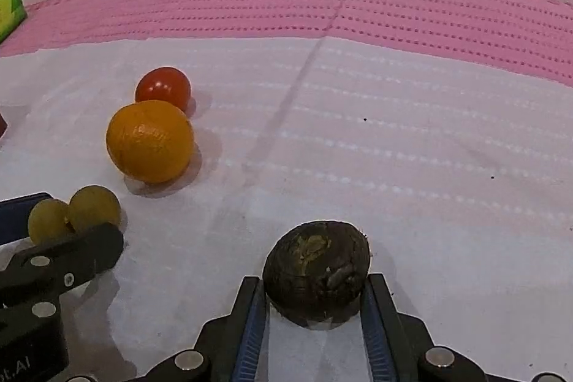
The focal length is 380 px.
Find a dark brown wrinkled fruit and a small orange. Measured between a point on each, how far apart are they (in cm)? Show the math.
Dark brown wrinkled fruit: pixel (315, 271), depth ≈ 11.0 cm
Small orange: pixel (149, 136), depth ≈ 14.8 cm
Offset across the image ≈ 8.4 cm
Depth offset = 14.8 - 11.0 = 3.8 cm
Straight-line distance = sqrt(offset across the image^2 + depth offset^2) = sqrt(8.4^2 + 3.8^2) = 9.2 cm
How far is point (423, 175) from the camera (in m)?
0.161
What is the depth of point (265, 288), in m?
0.119
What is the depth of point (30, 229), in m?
0.130
